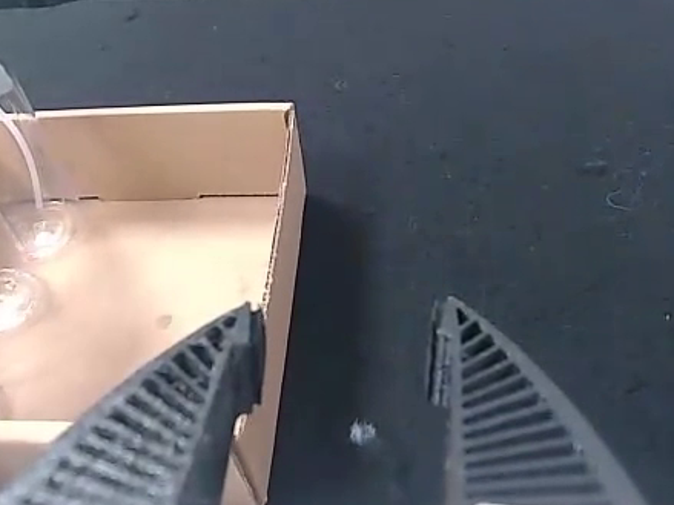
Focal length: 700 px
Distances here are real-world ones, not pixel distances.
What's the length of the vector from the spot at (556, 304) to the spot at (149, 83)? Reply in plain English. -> Straight-line distance, the spot at (556, 304) to the spot at (149, 83): 24 centimeters.
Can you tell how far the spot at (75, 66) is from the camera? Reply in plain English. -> The spot at (75, 66) is at a depth of 38 centimeters.
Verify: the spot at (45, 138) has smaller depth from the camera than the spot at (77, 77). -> Yes.
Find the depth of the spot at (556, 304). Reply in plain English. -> Looking through the camera, the spot at (556, 304) is about 26 centimeters away.
